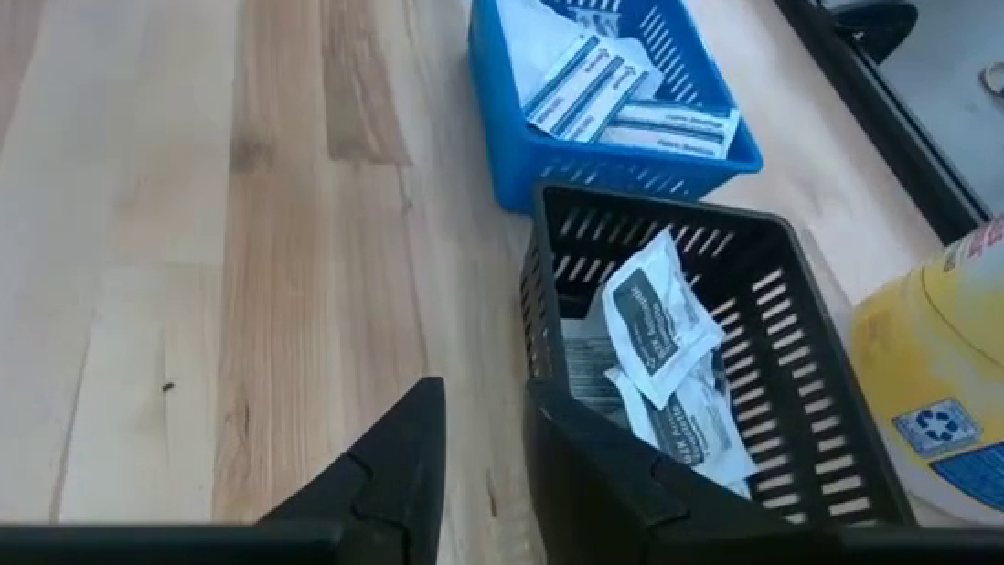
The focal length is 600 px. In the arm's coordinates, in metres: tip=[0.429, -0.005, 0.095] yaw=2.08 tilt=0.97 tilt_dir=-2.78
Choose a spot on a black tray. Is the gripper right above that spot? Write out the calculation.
Black tray: pixel (721, 390)
Spot straight below the gripper: (394, 533)
Gap right in the image ≈ 0.124 m
Gap up in the image ≈ 0.057 m
Image right, in the arm's axes = (cos(yaw), sin(yaw)) = (cos(2.08), sin(2.08)) = (-0.487, 0.873)
Image up, in the arm's axes = (-sin(yaw), cos(yaw)) = (-0.873, -0.487)
Move = gap right × image right + gap up × image up = 0.124 × (-0.487, 0.873) + 0.057 × (-0.873, -0.487) = (-0.110, 0.080) m
New position = tip + move = (0.429, -0.005) + (-0.110, 0.080) = (0.319, 0.075) m
Distance to move = √((-0.110)² + 0.080²) = 0.136 m
Lined up (within 0.02 m)? 0.136 ≥ 0.02, so no
